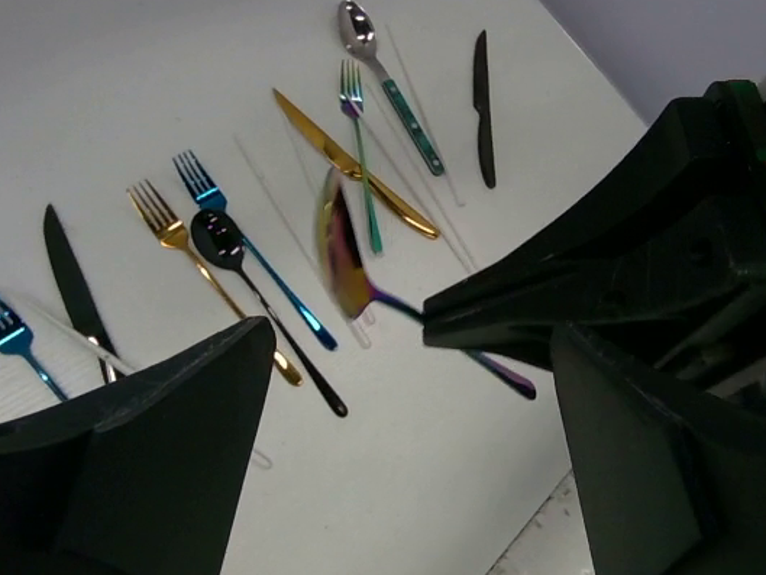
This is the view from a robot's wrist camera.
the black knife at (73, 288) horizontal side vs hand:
left
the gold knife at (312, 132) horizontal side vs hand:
left
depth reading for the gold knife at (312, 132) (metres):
0.549
